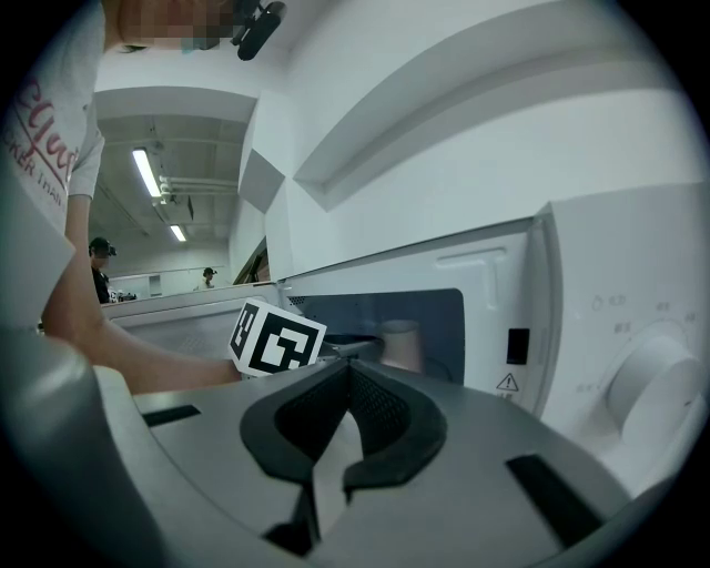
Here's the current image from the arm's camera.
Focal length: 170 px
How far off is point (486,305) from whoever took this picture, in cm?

Roughly 8.1 centimeters

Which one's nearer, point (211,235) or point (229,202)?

Point (229,202)

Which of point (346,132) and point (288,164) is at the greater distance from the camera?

Point (288,164)

